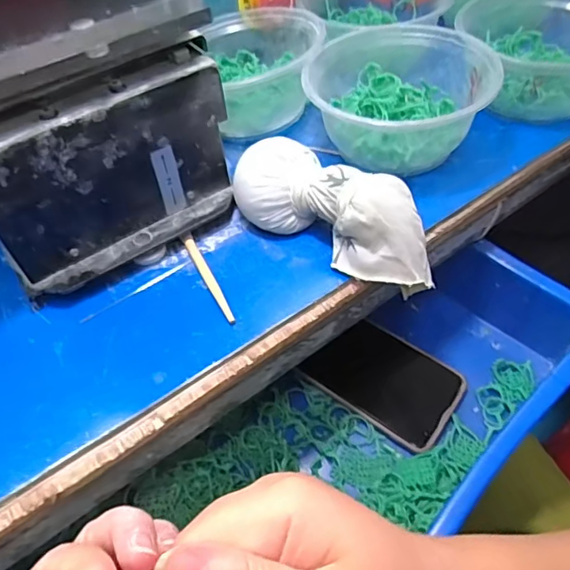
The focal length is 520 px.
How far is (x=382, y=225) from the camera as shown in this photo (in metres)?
0.308

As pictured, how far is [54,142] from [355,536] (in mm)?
240

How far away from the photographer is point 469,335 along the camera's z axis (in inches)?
17.84

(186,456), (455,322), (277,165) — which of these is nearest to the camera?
(277,165)

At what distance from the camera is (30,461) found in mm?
268

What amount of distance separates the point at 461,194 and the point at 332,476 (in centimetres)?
22.8

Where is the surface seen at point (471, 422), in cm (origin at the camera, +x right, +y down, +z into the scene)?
(14.6, 10.8, 40.6)

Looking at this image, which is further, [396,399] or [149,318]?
[396,399]

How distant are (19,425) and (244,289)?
0.484 ft

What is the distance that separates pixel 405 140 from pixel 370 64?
9.1cm

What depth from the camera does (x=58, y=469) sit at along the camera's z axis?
267 millimetres

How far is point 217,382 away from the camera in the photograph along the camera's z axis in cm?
29.5

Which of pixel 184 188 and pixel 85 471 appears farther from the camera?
pixel 184 188

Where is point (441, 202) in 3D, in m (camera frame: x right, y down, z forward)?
(0.111, -0.059, 0.369)

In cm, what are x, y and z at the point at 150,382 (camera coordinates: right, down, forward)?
(-7.6, 5.5, 29.3)

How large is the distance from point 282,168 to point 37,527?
25.2cm

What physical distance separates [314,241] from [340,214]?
36 millimetres

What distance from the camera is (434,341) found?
1.487 ft

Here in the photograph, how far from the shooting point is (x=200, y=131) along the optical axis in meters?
0.328

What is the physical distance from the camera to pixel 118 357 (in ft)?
1.004

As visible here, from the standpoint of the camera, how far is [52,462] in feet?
0.878

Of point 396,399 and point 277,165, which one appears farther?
point 396,399

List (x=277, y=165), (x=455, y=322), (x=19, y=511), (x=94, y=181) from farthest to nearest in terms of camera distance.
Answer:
(x=455, y=322), (x=277, y=165), (x=94, y=181), (x=19, y=511)
